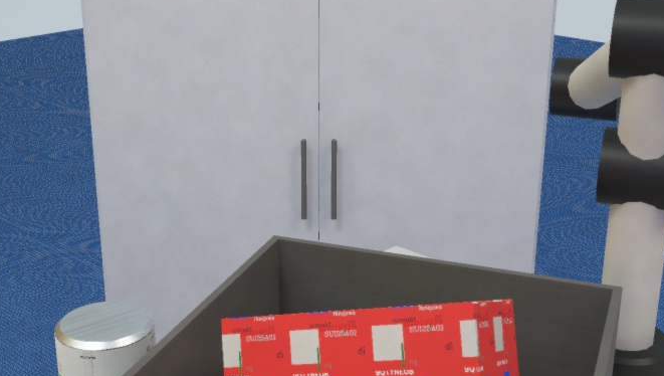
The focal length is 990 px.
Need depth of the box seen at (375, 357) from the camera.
0.62 m
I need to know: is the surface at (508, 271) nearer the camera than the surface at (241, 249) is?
yes
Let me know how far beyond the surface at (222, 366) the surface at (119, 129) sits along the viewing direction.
1.19 m
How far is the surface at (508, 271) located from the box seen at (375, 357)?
0.22 m
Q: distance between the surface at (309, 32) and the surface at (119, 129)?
0.43 m
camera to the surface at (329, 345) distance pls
0.64 m
